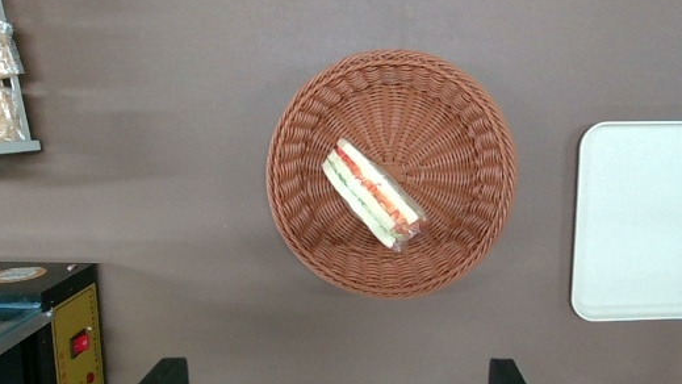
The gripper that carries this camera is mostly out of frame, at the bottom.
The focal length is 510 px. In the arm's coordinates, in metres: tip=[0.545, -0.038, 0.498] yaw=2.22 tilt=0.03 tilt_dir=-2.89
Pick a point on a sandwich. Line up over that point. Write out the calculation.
Sandwich: pixel (372, 197)
Going straight down, the gripper lands at: (363, 199)
Offset right in the picture ≈ 0.010 m
Offset up in the picture ≈ 0.001 m
Picture right, in the arm's axes = (cos(yaw), sin(yaw)) = (cos(2.22), sin(2.22)) = (-0.605, 0.797)
Picture up, in the arm's axes = (-sin(yaw), cos(yaw)) = (-0.797, -0.605)
Move = offset right × picture right + offset up × picture up = 0.010 × (-0.605, 0.797) + 0.001 × (-0.797, -0.605) = (-0.007, 0.007) m
Goal = tip + move = (0.545, -0.038) + (-0.007, 0.007) = (0.538, -0.031) m
Length of the move = √((-0.007)² + 0.007²) = 0.010 m
Lined up to begin with (within 0.02 m)? 0.010 < 0.02, so yes
